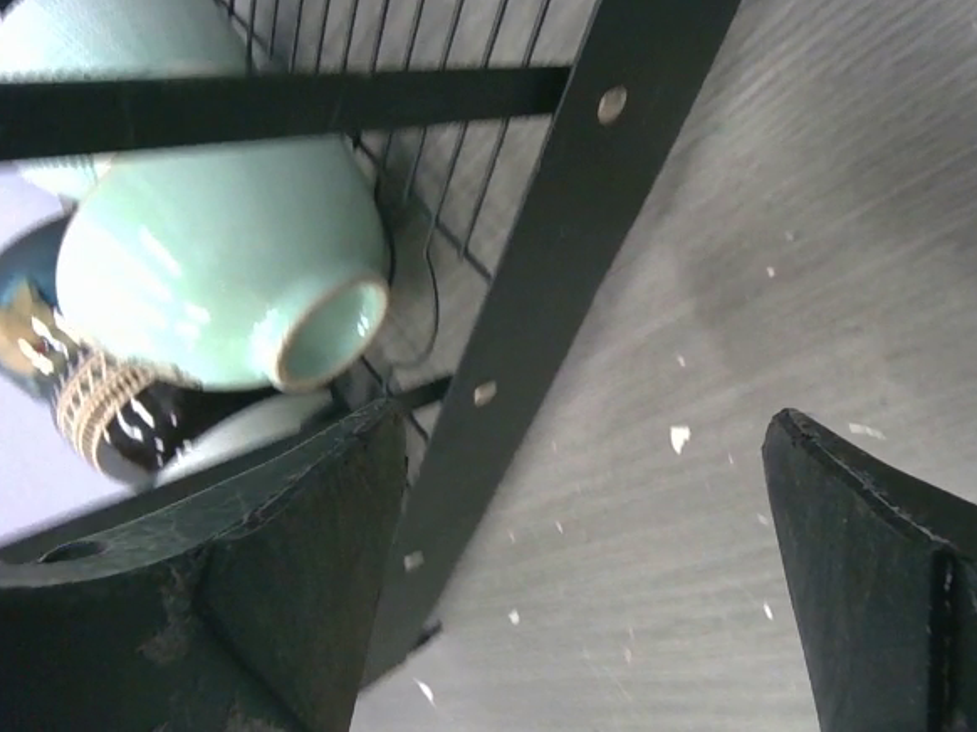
Is the dish rack at (x=417, y=27) within 4 cm of the gripper's line of approach?
[A] Yes
[B] No
=> B
How far must I push the gripper forward so the fingertips line up with the pale green ceramic bowl at (x=219, y=277)?
[A] 3.7 cm
[B] 7.9 cm
=> B
Need depth of the dish rack at (x=417, y=27) from the camera.
[A] 27.2 cm
[B] 58.1 cm
=> A
